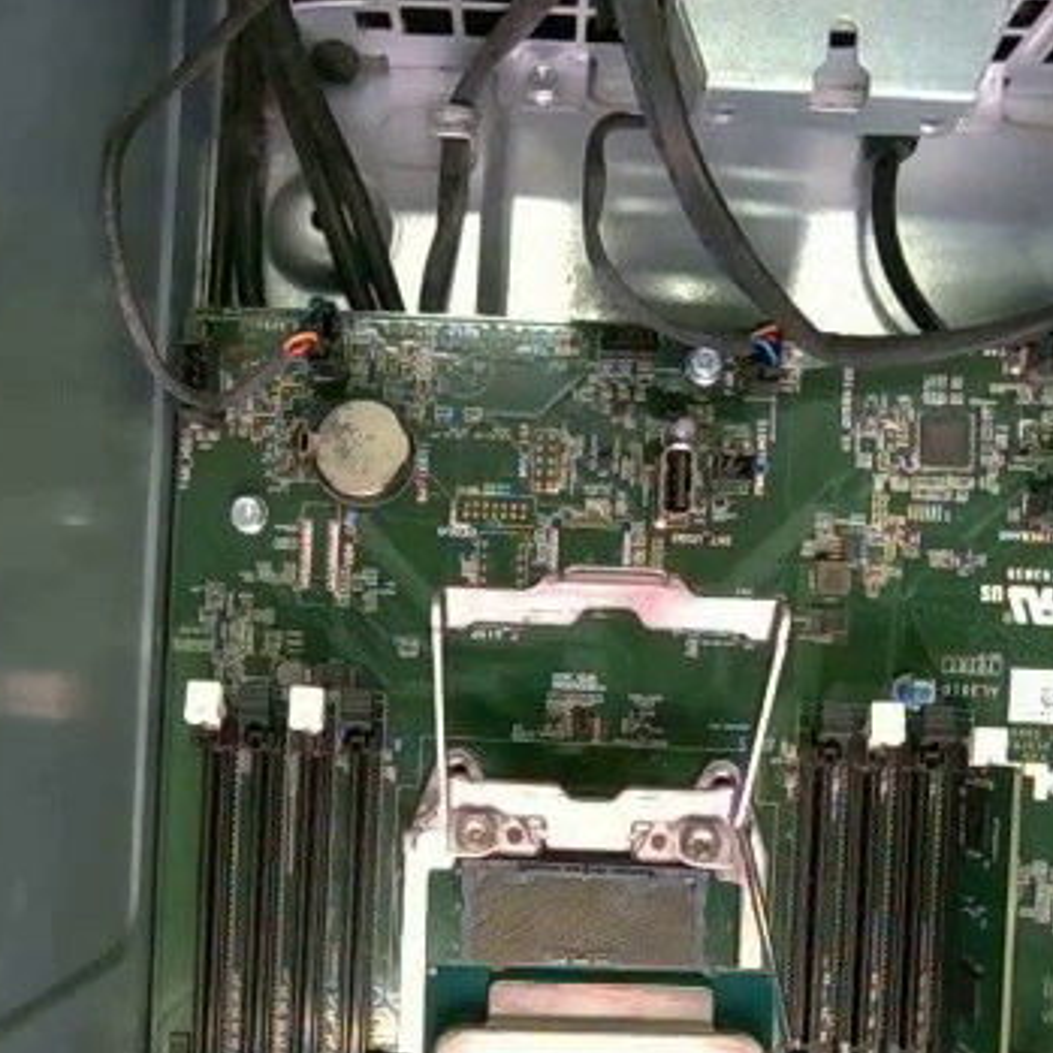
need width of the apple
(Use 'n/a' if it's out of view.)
n/a
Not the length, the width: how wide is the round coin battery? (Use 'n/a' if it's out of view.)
Somewhere near 2.1 centimeters.
